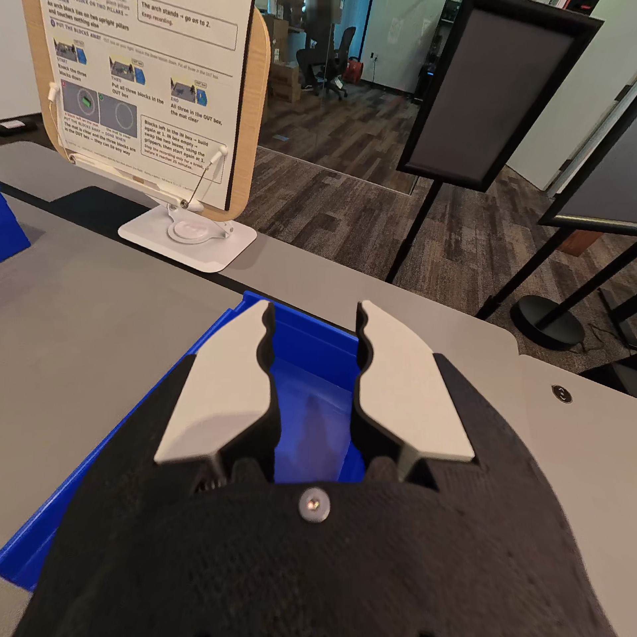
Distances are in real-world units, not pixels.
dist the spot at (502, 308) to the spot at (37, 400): 204.5 cm
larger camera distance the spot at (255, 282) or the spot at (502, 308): The spot at (502, 308)
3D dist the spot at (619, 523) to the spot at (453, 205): 272.5 cm
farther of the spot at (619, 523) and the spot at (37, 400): The spot at (619, 523)
